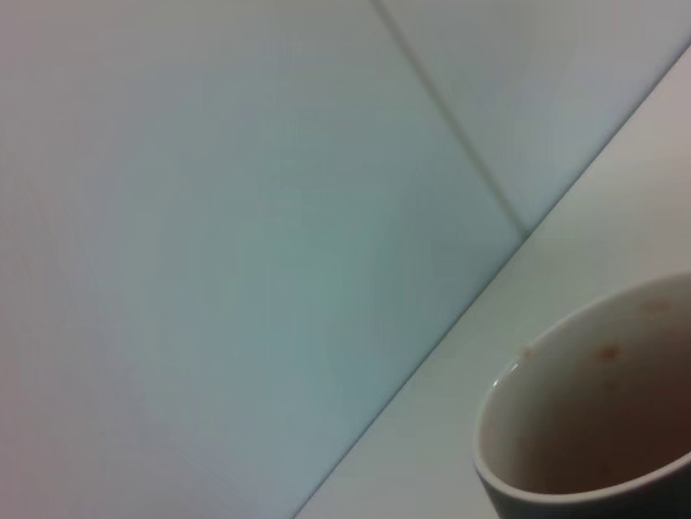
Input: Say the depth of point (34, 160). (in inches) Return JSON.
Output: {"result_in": 14.7}
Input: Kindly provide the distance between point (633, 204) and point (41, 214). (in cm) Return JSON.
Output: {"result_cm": 34.7}
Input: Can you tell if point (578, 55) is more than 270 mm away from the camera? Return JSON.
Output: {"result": true}
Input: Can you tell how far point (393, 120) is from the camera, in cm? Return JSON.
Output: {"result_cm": 49.8}
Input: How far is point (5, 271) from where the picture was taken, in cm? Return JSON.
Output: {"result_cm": 35.7}
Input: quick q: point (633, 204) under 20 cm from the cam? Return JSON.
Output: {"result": false}
